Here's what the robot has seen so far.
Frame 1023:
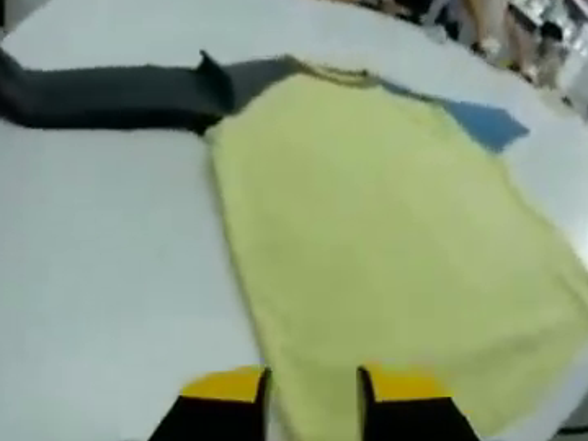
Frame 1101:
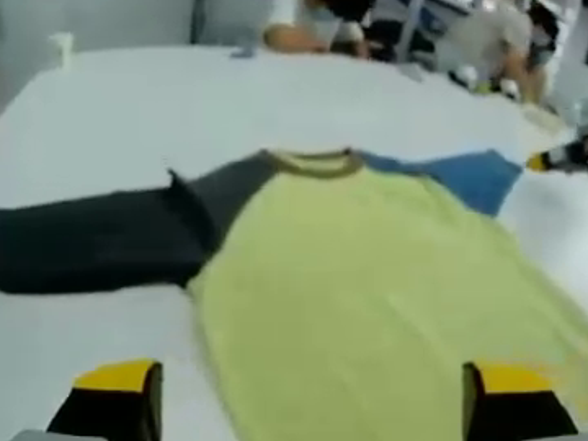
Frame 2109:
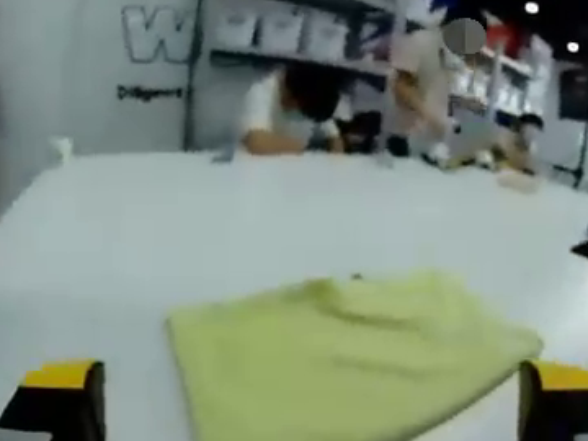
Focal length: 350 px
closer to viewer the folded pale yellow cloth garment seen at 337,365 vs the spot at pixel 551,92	The folded pale yellow cloth garment seen at 337,365
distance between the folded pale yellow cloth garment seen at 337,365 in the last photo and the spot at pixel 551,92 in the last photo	571 cm
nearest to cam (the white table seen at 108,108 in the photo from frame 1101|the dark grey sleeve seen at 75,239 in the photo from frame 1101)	The dark grey sleeve
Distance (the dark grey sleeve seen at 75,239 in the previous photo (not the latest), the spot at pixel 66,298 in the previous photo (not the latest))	6 cm
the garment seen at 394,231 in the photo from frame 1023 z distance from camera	25 cm
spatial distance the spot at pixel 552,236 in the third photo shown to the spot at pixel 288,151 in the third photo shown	94 cm
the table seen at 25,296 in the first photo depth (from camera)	14 cm
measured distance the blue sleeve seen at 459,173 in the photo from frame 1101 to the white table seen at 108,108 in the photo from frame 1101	57 cm
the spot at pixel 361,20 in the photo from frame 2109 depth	296 cm
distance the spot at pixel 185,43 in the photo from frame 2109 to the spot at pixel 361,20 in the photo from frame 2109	171 cm
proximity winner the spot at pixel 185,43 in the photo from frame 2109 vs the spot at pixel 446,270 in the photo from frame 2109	The spot at pixel 446,270 in the photo from frame 2109
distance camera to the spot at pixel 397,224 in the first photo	25 cm
